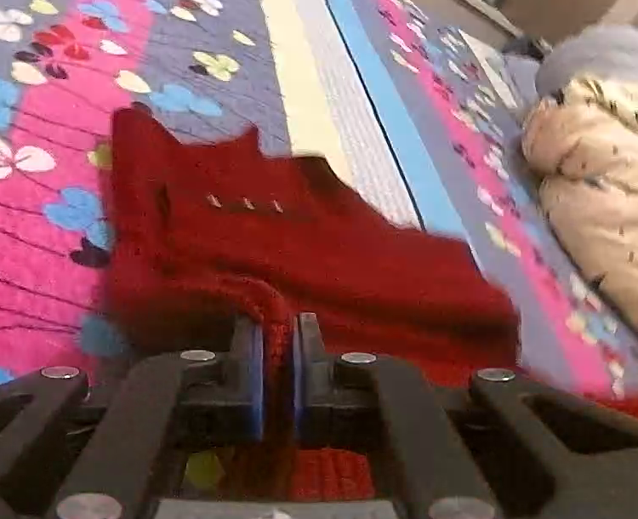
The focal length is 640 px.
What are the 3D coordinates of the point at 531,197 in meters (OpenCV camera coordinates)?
(0.431, -0.116, 1.233)

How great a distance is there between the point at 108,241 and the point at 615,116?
100.8cm

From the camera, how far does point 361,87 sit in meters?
1.080

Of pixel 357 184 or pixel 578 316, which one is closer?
pixel 357 184

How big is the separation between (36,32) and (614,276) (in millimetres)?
1001

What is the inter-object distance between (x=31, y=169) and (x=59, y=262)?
0.098 metres

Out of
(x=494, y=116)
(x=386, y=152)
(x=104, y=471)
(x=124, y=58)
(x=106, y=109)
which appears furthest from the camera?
(x=494, y=116)

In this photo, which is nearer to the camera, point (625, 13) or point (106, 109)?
point (106, 109)

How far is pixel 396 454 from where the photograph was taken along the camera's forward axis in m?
0.077

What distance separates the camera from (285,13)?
112.1cm

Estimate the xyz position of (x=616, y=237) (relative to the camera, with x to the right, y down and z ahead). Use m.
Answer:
(0.540, -0.025, 1.064)

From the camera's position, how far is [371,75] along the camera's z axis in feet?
3.784

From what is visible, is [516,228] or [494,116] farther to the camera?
[494,116]

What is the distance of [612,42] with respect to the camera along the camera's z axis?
1.307 meters

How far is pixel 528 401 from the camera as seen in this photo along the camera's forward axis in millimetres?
92

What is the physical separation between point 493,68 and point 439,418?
1956 mm

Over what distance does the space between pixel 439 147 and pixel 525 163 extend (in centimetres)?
36.4

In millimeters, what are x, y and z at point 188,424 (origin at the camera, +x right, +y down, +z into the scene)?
(-21, 27, 98)

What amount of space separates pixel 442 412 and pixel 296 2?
123.5cm

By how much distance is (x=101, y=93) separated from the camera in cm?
62.0

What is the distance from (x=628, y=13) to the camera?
238.0cm

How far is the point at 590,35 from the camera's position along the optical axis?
1.370 metres

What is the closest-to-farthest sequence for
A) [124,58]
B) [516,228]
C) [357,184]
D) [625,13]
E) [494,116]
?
1. [124,58]
2. [357,184]
3. [516,228]
4. [494,116]
5. [625,13]
